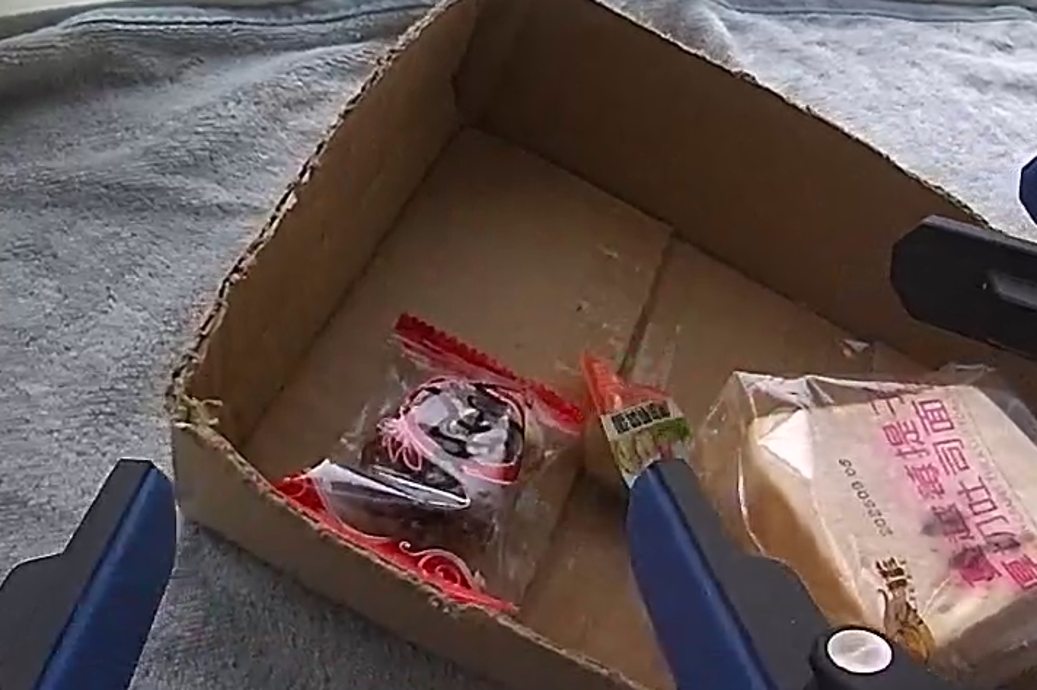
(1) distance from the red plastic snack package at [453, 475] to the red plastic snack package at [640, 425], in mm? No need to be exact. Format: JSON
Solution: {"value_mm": 59}
